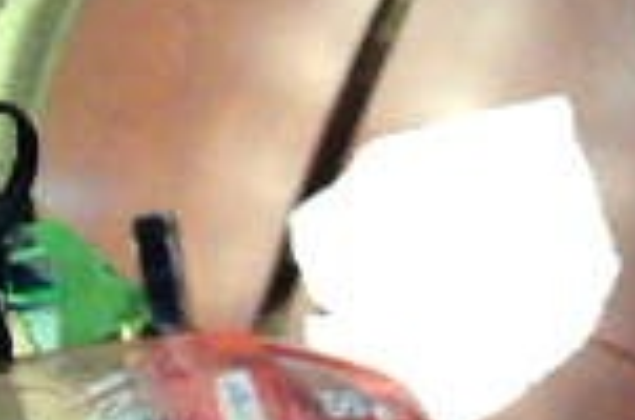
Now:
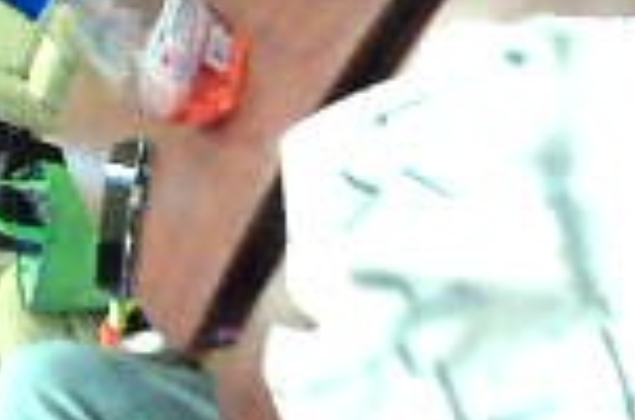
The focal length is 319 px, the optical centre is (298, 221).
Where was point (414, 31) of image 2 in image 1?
[343, 142]
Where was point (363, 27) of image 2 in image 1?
[316, 148]
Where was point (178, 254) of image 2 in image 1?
[222, 296]
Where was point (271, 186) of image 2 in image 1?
[277, 252]
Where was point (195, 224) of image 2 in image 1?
[230, 277]
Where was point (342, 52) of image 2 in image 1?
[305, 165]
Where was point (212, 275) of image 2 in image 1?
[251, 306]
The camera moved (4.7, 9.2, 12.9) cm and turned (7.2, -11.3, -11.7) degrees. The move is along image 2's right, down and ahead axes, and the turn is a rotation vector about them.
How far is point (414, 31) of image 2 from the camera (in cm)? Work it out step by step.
Same point in image 1: (343, 142)
Lens distortion: too large to triangulate
Depth by eye: about 17.5 cm
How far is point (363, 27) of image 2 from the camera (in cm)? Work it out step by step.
Same point in image 1: (316, 148)
Lens distortion: too large to triangulate
Depth by eye: about 16.6 cm
